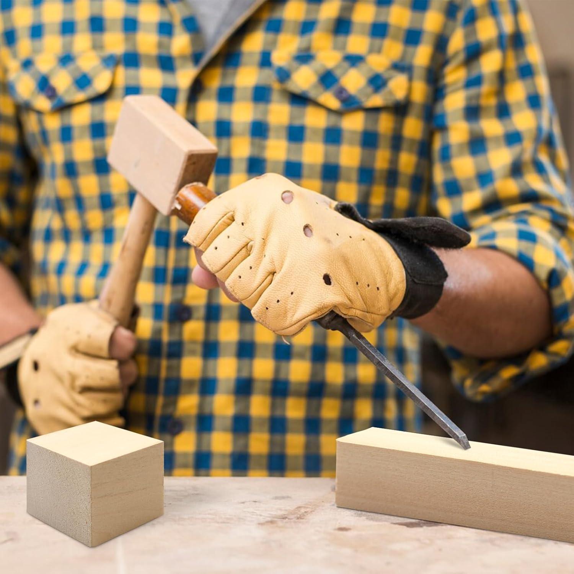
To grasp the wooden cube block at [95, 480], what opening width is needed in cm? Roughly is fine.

7 centimetres

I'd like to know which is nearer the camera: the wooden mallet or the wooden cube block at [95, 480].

The wooden cube block

